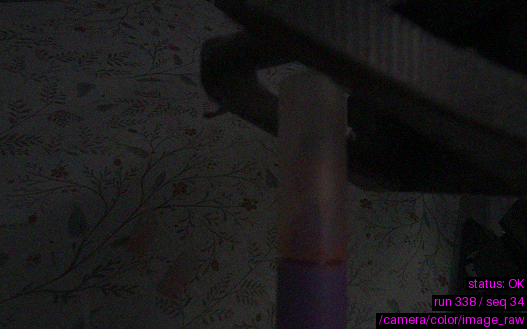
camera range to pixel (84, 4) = 53.5 centimeters
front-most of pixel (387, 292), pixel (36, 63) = pixel (387, 292)
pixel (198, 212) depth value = 30.1 centimeters
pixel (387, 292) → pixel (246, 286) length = 15.4 centimeters
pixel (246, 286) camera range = 25.6 centimeters
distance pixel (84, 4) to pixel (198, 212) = 43.4 centimeters
